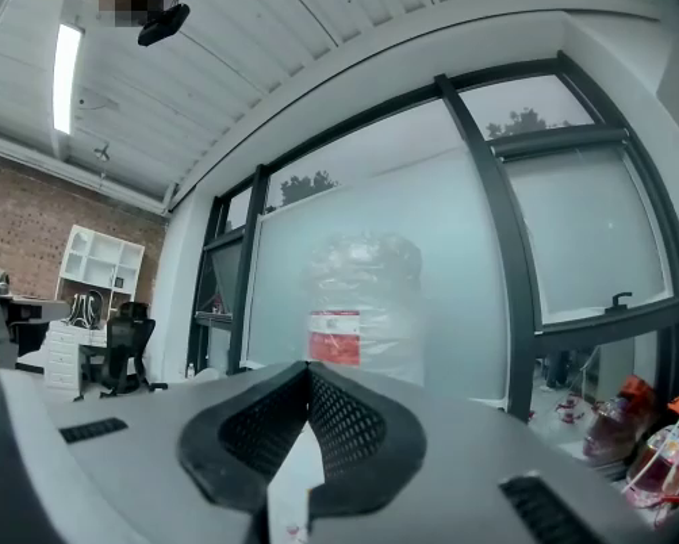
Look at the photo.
(1) Along the viewing direction, how far away is the spot at (207,317)? (Unit: m) Digits only.
Solution: 1.72
(2) Tell me the distance between the camera and the spot at (176,244). (Unit: m) Digits only.
Solution: 1.96
(3) Compared to the spot at (337,226), how much farther from the lens is the spot at (257,194)? (Unit: m) Digits only.
Solution: 0.48
(4) distance camera the spot at (125,207)
(Unit: m) Digits only.
Solution: 1.91
(5) Distance of the spot at (207,317) relative to the spot at (125,207)? (Unit: m) Digits only.
Solution: 2.27
(6) How far from the camera would you say the spot at (299,188) is? (Unit: m) Digits only.
Solution: 1.55
(7) What distance separates the spot at (372,210) from the camera? (Unit: m) Digits only.
Solution: 1.13
